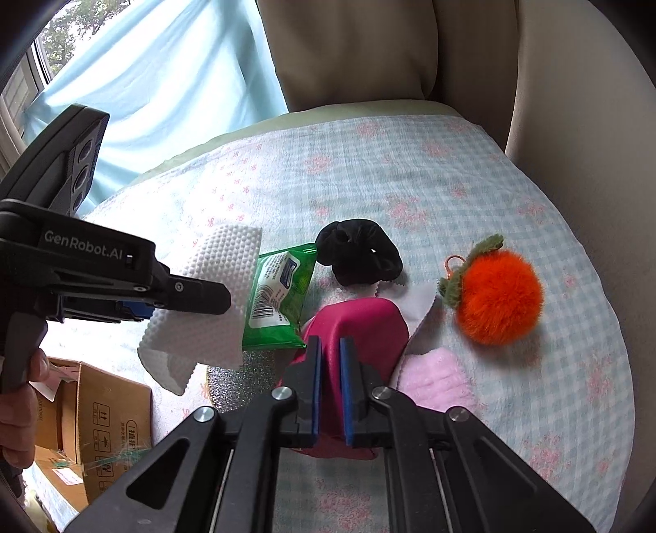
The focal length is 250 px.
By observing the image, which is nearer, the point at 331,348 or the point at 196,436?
the point at 196,436

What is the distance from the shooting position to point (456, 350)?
0.575ft

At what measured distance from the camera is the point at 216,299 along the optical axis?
0.460 feet

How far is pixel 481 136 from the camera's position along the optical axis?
30.8 centimetres

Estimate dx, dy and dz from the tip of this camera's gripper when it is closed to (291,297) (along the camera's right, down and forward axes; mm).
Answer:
(-31, -22, 69)

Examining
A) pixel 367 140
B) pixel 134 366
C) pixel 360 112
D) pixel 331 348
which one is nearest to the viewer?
pixel 331 348

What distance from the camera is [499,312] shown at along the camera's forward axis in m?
0.138

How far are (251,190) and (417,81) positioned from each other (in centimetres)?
45.3

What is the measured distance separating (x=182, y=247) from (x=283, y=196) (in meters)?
0.158

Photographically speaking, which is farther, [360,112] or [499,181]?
[360,112]

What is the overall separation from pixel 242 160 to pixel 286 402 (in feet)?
1.376

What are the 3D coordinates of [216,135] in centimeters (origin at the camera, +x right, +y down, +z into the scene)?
(-38.8, -49.5, 70.1)

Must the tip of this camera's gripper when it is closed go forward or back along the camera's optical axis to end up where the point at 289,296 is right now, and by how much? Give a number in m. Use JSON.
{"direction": "forward", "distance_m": 0.068}

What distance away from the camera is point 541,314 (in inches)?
6.55

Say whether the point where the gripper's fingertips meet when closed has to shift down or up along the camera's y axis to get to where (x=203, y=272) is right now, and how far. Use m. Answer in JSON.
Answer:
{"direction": "up", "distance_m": 0.041}

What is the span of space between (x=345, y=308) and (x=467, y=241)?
16.6 cm

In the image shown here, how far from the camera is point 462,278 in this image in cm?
16.4

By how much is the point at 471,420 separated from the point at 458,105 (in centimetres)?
64.2

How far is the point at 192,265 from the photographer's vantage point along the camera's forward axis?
0.154 m

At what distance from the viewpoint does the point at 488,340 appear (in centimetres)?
14.9

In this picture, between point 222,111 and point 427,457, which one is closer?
point 427,457

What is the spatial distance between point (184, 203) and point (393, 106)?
43.9cm

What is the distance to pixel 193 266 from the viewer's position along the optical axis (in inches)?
6.06

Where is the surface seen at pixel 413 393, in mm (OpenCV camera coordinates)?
(53, 72, 141)

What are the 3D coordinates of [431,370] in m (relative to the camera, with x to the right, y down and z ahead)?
(0.068, 0.060, 0.149)

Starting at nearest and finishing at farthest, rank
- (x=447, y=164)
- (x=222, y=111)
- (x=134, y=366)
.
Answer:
(x=134, y=366), (x=447, y=164), (x=222, y=111)

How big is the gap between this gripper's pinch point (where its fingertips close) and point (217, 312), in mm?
72
